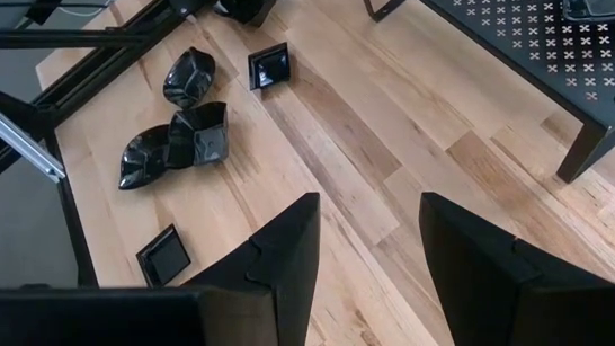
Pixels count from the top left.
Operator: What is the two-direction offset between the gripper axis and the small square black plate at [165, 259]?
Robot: 0.230 metres left; 0.239 metres down.
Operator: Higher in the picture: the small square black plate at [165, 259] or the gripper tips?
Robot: The gripper tips.
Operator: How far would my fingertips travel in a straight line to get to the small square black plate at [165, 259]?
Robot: Approximately 0.432 metres.
